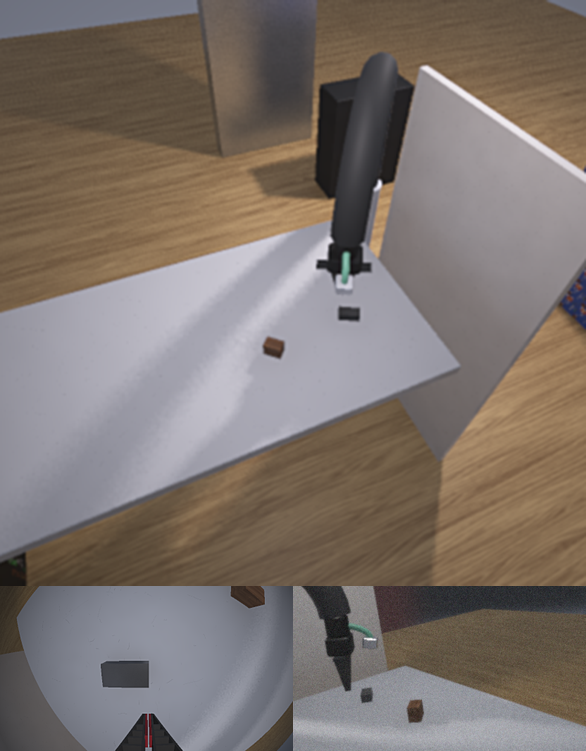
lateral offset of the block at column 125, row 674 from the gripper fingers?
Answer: left by 2.2 centimeters
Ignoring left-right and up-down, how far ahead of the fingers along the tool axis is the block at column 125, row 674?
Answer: 1.7 centimeters
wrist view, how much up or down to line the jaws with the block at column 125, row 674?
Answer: up by 4.0 centimeters
